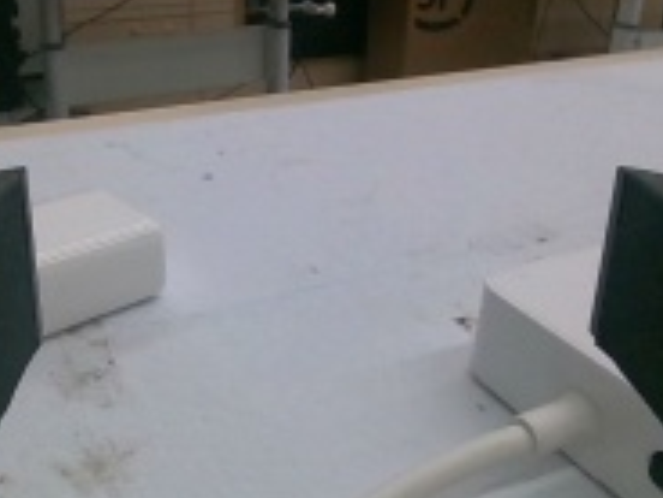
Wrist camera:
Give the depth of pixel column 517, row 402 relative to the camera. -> Approximately 21.4 cm
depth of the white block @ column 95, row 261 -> Approximately 23.8 cm
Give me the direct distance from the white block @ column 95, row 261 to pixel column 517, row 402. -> Approximately 12.9 cm
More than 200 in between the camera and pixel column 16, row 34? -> Nope
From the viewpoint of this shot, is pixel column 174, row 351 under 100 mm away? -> Nope
